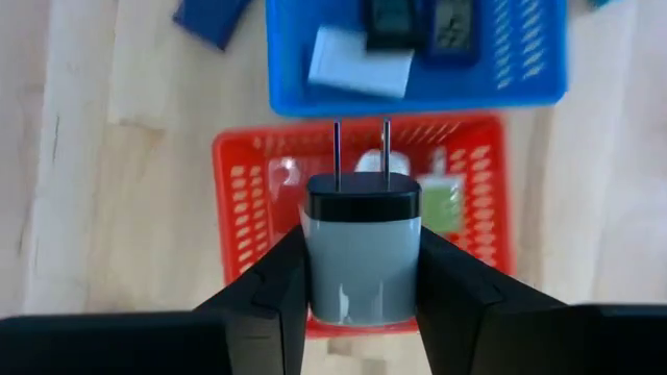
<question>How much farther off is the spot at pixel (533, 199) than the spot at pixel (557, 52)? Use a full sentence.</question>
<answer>Measured from the camera, the spot at pixel (533, 199) sits behind the spot at pixel (557, 52) by 2.3 inches.</answer>
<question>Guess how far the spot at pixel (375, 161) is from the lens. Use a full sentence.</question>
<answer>The spot at pixel (375, 161) is at a depth of 7.8 inches.</answer>
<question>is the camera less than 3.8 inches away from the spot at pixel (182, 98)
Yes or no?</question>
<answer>no</answer>
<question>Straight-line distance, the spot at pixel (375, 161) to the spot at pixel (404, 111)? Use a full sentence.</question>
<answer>A straight line from the spot at pixel (375, 161) to the spot at pixel (404, 111) would be 1.4 inches long.</answer>
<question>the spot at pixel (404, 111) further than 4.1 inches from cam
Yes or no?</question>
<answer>yes</answer>
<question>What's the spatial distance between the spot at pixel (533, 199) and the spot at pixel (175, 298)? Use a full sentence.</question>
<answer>The 3D distance between the spot at pixel (533, 199) and the spot at pixel (175, 298) comes to 10.3 inches.</answer>
